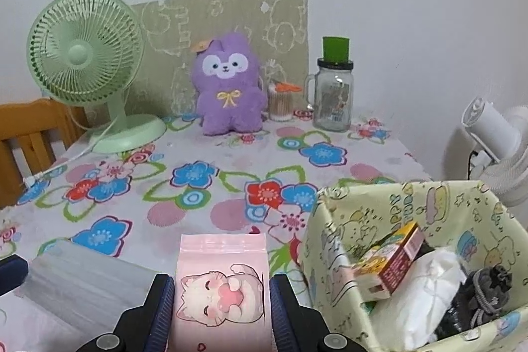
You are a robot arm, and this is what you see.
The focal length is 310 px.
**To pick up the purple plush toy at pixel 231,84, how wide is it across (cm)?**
13.0 cm.

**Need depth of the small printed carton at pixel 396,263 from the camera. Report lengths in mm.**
193 mm.

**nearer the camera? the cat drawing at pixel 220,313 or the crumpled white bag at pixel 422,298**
The cat drawing.

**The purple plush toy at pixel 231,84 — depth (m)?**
0.553 m.

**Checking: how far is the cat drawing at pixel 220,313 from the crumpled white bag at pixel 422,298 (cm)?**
13.7 cm.

